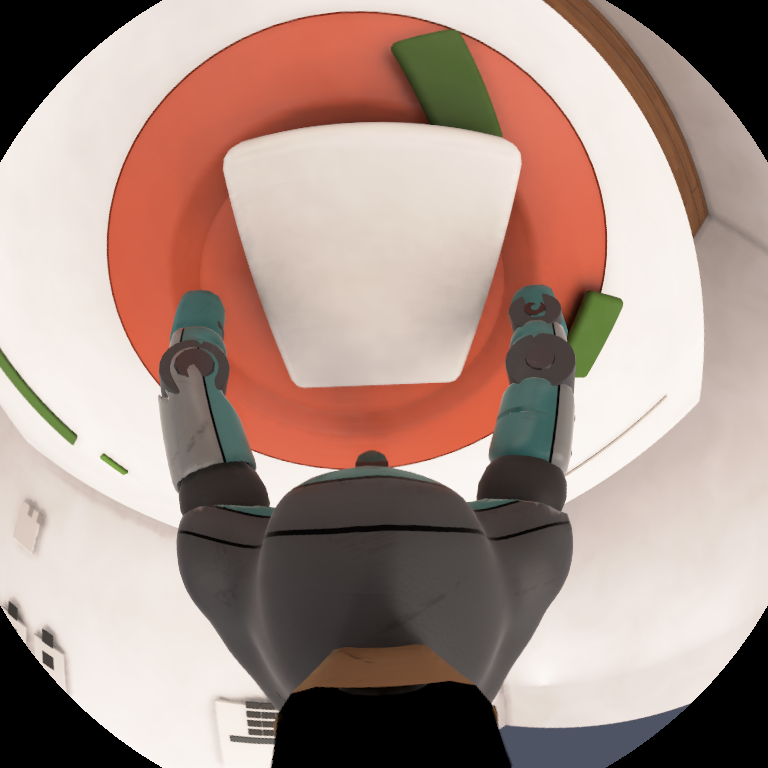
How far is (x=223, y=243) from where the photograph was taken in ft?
0.36

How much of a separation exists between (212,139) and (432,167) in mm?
97

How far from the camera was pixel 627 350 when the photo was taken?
0.18m

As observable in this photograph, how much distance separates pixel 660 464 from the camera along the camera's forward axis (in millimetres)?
678

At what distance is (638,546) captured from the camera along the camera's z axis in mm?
617

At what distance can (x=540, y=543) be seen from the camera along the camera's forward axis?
0.131 ft

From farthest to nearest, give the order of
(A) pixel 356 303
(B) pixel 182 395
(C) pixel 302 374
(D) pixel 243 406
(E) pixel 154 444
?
(E) pixel 154 444 → (D) pixel 243 406 → (C) pixel 302 374 → (A) pixel 356 303 → (B) pixel 182 395

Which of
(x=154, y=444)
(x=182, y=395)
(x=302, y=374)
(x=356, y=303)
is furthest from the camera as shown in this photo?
(x=154, y=444)

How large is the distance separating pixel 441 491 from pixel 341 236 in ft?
0.27

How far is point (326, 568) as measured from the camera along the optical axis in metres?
0.03

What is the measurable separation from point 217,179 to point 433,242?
10.5 centimetres

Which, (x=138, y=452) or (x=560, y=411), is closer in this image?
(x=560, y=411)

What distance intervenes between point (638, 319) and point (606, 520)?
1254 millimetres

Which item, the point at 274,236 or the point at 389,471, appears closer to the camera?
the point at 389,471

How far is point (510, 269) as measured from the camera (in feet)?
0.42

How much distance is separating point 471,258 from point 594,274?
9.6 cm

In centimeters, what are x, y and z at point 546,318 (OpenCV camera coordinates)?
(5.7, -2.3, 7.9)

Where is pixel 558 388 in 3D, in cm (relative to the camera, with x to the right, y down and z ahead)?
(4.8, 0.1, 6.2)

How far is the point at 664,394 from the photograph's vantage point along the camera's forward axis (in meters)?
0.24

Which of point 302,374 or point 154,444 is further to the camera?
point 154,444

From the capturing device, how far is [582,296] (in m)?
0.12

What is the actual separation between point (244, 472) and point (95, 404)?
14.06 inches

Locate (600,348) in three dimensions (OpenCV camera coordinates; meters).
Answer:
(0.144, -0.024, 0.136)
